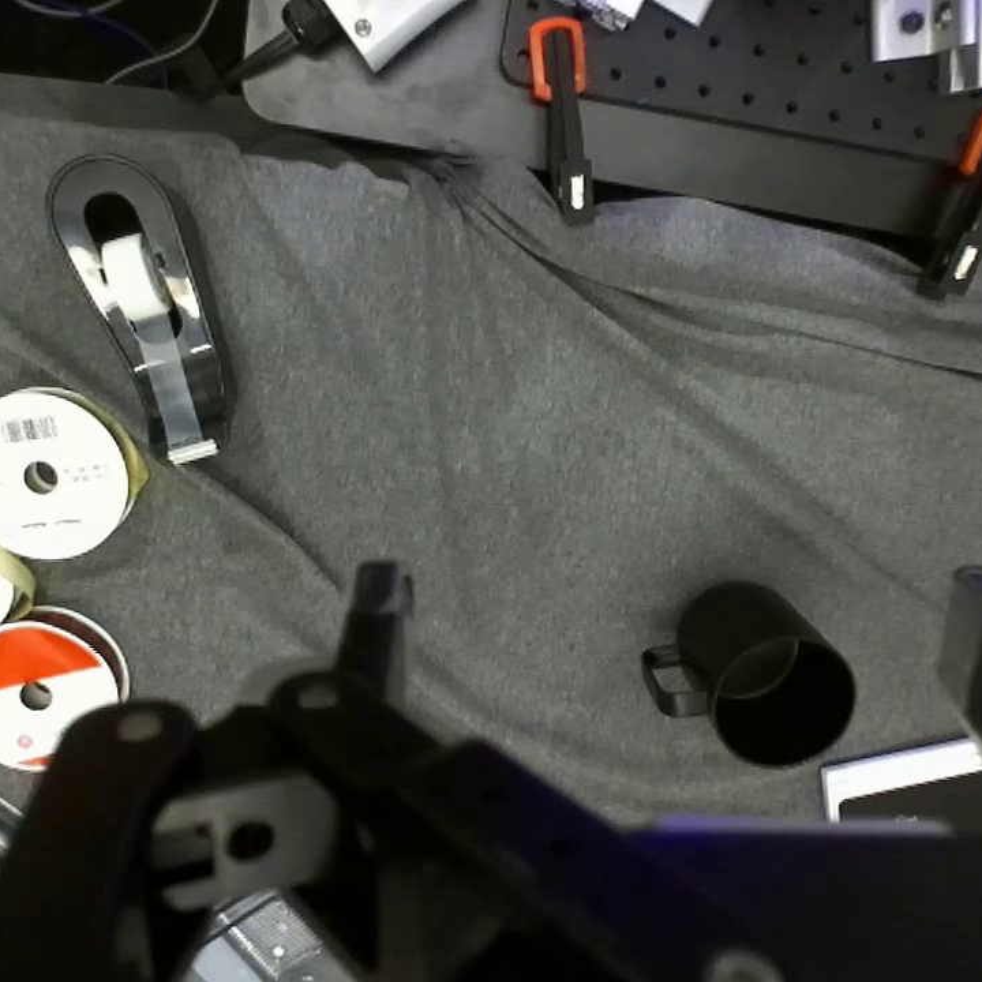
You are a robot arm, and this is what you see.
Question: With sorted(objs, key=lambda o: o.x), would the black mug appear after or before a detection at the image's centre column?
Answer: After.

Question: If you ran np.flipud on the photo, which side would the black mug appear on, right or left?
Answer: Right.

